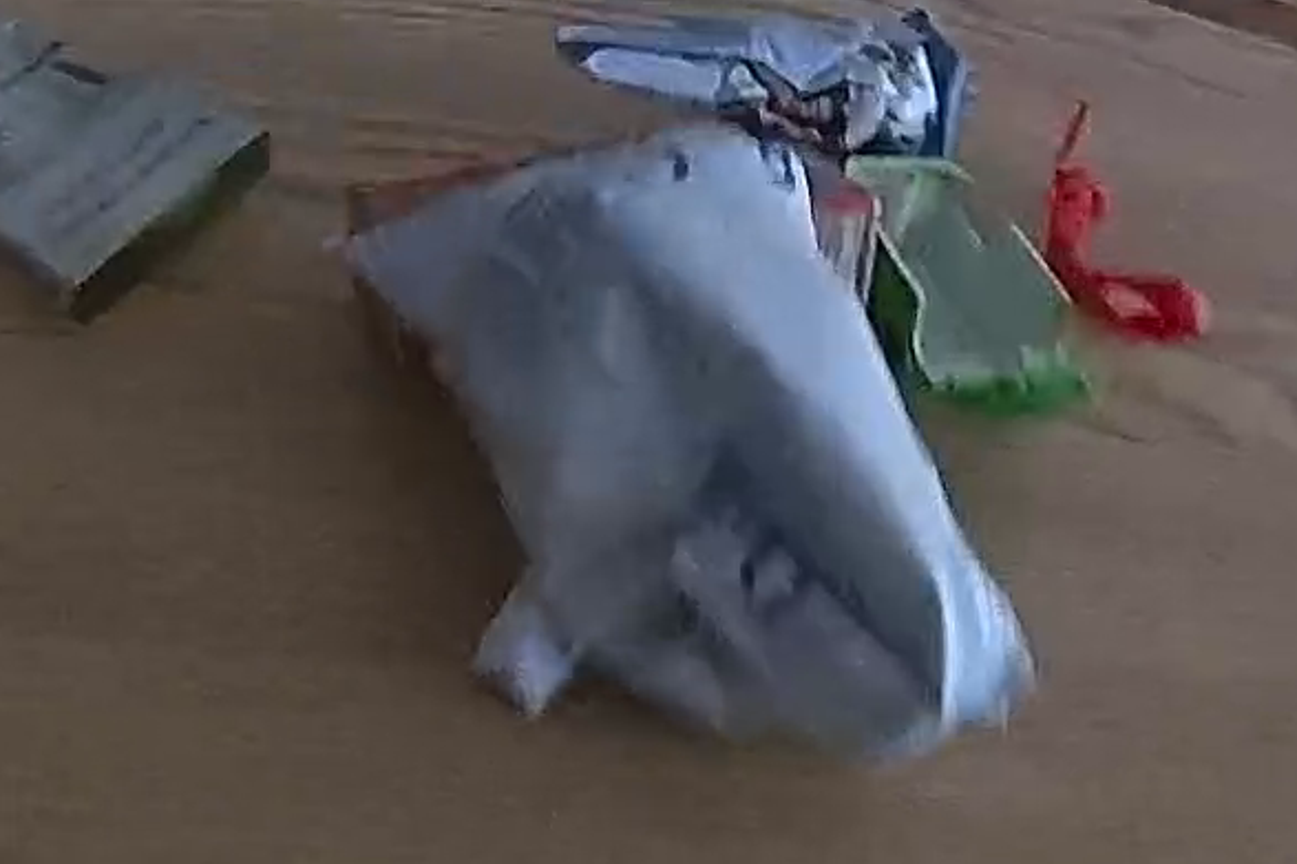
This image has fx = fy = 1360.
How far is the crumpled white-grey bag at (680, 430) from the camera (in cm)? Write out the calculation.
True size ≈ 9.0 cm
Edge pixels: (594, 150), (776, 741)
Size in the image = sqrt((776 - 594)^2 + (741 - 150)^2) = 618 px
Depth = focal length * true size / size in the image = 1360 * 9.0 / 618 = 19.8 cm
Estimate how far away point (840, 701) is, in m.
0.189
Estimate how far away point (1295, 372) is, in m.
0.321
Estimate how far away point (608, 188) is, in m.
0.186
